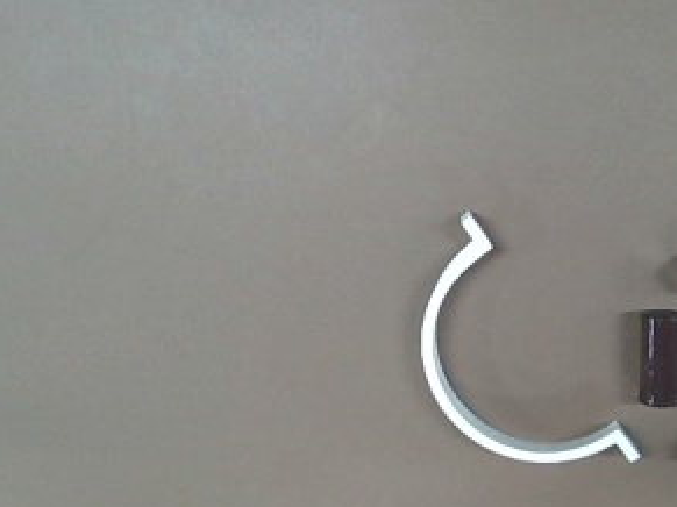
1. Tell me the distance between the camera and the spot at (238, 245). Measure in cm.
63.9
2. Say the depth of the spot at (387, 333). Measure in cm.
62.3
3. How far does the spot at (361, 361) lie from the point of view of this shot (cm)?
62.9
4. Check: the spot at (212, 489) nearer than 30 centimeters to camera? Yes or no?
no
5. Estimate depth: the spot at (317, 401). Measure in cm.
63.9
6. How far off is the spot at (143, 401) from whoever took this picture (cm)?
66.7
